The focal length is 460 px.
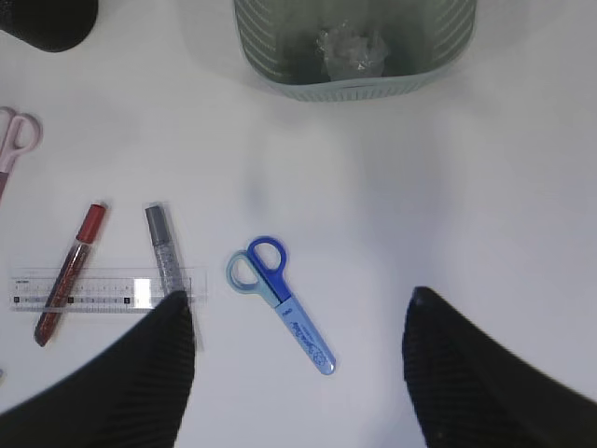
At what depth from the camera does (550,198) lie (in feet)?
1.165

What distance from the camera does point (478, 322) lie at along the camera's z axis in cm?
36.1

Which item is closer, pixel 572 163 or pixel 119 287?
pixel 572 163

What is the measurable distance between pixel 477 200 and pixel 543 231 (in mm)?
54

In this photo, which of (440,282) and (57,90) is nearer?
(440,282)

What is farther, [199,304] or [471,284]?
[199,304]

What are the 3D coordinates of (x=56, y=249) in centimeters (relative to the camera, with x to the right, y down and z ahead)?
(-21.6, 3.9, 40.9)

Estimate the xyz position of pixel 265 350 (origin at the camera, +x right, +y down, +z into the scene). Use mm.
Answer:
(-29, 121, 383)

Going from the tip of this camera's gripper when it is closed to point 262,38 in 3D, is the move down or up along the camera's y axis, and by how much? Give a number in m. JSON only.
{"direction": "up", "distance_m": 0.149}

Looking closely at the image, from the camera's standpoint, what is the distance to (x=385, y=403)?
0.370 metres

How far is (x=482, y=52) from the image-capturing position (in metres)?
0.363

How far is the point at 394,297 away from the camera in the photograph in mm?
370

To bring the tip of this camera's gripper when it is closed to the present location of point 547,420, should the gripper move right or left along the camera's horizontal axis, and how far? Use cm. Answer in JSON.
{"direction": "right", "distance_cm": 3.6}

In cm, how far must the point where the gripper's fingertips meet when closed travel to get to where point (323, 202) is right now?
26.0

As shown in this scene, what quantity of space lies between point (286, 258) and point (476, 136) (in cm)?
18.0

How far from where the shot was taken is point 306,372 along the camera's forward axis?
378 millimetres

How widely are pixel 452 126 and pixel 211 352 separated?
0.894ft

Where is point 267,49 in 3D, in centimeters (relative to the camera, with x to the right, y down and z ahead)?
(-2.5, -11.8, 34.6)

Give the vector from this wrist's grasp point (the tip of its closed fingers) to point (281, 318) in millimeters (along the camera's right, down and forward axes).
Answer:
(-14, 67, 254)

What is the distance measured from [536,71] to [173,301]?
1.149 feet

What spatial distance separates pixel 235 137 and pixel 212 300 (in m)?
0.140

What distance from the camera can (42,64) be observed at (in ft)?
1.358

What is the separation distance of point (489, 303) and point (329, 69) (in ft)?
0.739

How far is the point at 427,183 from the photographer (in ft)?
1.206

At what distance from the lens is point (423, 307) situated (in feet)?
0.344
